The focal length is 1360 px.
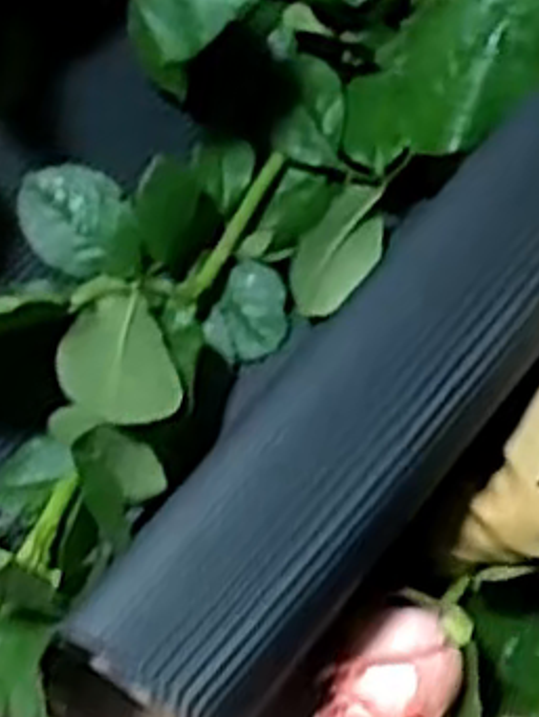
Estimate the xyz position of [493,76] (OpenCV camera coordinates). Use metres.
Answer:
(0.069, -0.087, 0.428)

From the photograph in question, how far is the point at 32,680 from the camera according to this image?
389 millimetres

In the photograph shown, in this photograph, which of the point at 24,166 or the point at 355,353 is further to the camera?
the point at 24,166

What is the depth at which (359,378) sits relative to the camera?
0.357 metres

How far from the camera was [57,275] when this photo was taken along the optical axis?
1.540 ft

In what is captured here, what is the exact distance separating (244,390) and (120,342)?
0.067 meters

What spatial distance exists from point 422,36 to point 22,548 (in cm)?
20.5

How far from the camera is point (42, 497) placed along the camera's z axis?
1.424 ft

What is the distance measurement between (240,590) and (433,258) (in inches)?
4.29

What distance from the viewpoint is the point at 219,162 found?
484 mm

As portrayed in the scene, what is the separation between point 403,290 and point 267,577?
0.301 feet

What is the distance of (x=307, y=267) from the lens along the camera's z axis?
1.496 feet

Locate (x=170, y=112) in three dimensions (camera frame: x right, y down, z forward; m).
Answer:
(-0.036, -0.089, 0.495)

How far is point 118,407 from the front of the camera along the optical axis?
0.382 metres

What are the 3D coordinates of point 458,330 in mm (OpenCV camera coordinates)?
(50, -7, 362)

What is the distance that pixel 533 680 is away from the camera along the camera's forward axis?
1.419 feet

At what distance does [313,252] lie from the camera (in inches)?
17.98

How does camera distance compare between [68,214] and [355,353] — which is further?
[68,214]

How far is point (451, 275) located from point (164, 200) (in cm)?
12.1

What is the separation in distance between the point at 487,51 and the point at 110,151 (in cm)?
14.8

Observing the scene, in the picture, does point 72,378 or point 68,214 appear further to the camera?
point 68,214
